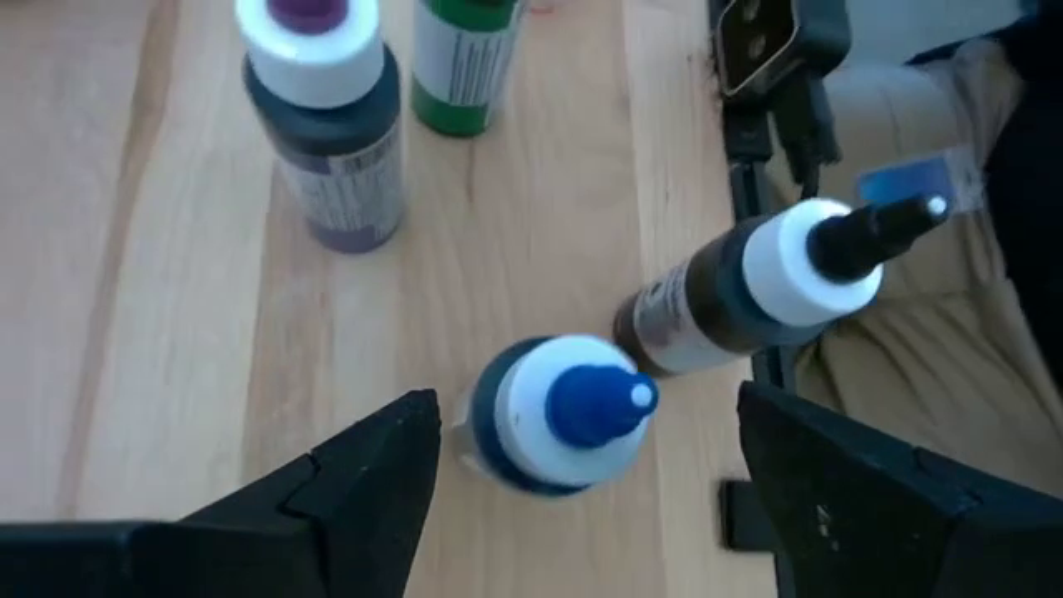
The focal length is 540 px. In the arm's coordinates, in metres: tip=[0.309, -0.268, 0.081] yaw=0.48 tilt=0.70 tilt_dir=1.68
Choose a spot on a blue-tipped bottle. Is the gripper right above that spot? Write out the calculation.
Blue-tipped bottle: pixel (557, 409)
Going straight down, the gripper lands at: (585, 399)
Offset right in the image ~ -0.011 m
Offset up in the image ~ -0.003 m
Image right, in the arm's axes = (cos(yaw), sin(yaw)) = (cos(0.48), sin(0.48)) = (0.887, 0.462)
Image up, in the arm's axes = (-sin(yaw), cos(yaw)) = (-0.462, 0.887)
Move = offset right * image right + offset up * image up = -0.011 * (0.887, 0.462) + (-0.003) * (-0.462, 0.887) = (-0.008, -0.008) m
Goal = tip + move = (0.309, -0.268) + (-0.008, -0.008) = (0.301, -0.276) m
Length of the move = sqrt((-0.008)**2 + (-0.008)**2) = 0.011 m
Lined up (within 0.02 m)? 0.011 < 0.02, so yes
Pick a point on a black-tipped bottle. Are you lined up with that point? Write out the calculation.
Black-tipped bottle: pixel (756, 289)
Going straight down, the gripper lands at: (585, 399)
Offset right in the image ~ 0.043 m
Offset up in the image ~ 0.027 m
Image right, in the arm's axes = (cos(yaw), sin(yaw)) = (cos(0.48), sin(0.48)) = (0.887, 0.462)
Image up, in the arm's axes = (-sin(yaw), cos(yaw)) = (-0.462, 0.887)
Move = offset right * image right + offset up * image up = 0.043 * (0.887, 0.462) + 0.027 * (-0.462, 0.887) = (0.026, 0.044) m
Goal = tip + move = (0.309, -0.268) + (0.026, 0.044) = (0.335, -0.224) m
Length of the move = sqrt(0.026**2 + 0.044**2) = 0.051 m
Lined up (within 0.02 m)? 0.051 >= 0.02, so no
